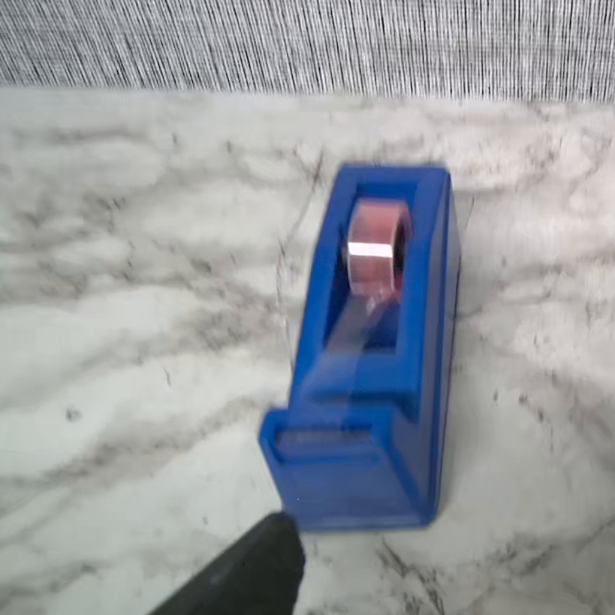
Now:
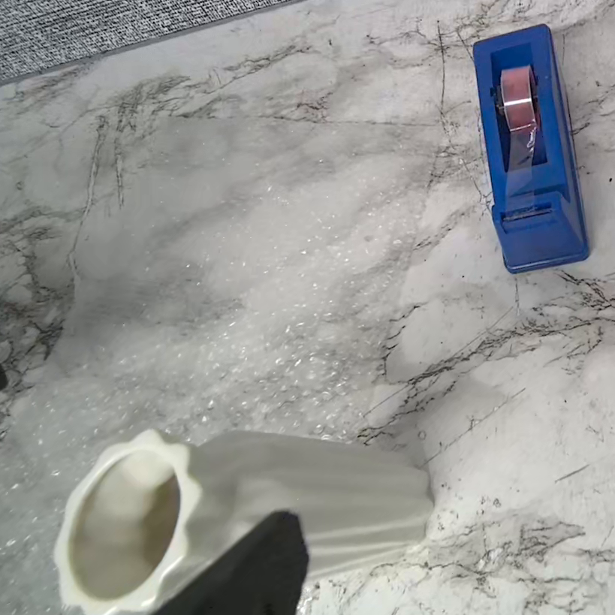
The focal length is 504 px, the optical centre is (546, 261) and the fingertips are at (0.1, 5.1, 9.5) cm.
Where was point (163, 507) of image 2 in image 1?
out of view
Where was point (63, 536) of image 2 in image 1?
out of view
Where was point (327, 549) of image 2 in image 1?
out of view
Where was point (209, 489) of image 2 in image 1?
out of view
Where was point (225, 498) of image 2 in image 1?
out of view
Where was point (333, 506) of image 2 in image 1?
out of view
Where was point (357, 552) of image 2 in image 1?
out of view
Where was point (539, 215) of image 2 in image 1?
[346, 442]
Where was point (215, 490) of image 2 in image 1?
out of view
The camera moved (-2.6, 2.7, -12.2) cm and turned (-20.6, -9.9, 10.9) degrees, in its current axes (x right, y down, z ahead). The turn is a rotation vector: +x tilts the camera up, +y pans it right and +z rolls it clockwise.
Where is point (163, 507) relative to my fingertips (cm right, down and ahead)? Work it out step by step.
Match in image 1: out of view, so can't triangulate
Depth by eye ≈ 18.8 cm
Right of the camera ≈ -14.3 cm
Down from the camera ≈ 8.6 cm
Offset = (right, down, depth) − fingertips = (-14.3, 8.6, 18.8) − (0.1, 5.1, 9.5) = (-14.4, 3.5, 9.3) cm
Between the fingers? no
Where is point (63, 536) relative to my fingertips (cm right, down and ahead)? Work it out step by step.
Match in image 1: out of view, so can't triangulate
Depth by eye ≈ 16.4 cm
Right of the camera ≈ -15.7 cm
Down from the camera ≈ 8.4 cm
Offset = (right, down, depth) − fingertips = (-15.7, 8.4, 16.4) − (0.1, 5.1, 9.5) = (-15.8, 3.3, 6.9) cm
Between the fingers? no
